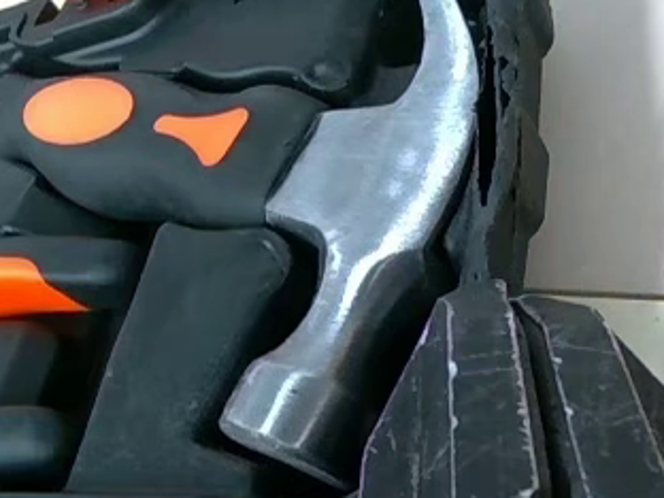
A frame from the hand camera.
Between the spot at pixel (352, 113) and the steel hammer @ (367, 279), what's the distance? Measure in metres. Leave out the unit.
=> 0.037
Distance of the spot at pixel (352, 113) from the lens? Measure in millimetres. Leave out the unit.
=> 155
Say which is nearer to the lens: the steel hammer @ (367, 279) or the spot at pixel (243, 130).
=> steel hammer @ (367, 279)
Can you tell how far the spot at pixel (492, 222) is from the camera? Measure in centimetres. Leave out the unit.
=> 12.3
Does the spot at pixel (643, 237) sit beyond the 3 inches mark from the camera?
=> Yes
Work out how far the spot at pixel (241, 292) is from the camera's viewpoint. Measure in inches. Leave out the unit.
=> 5.6
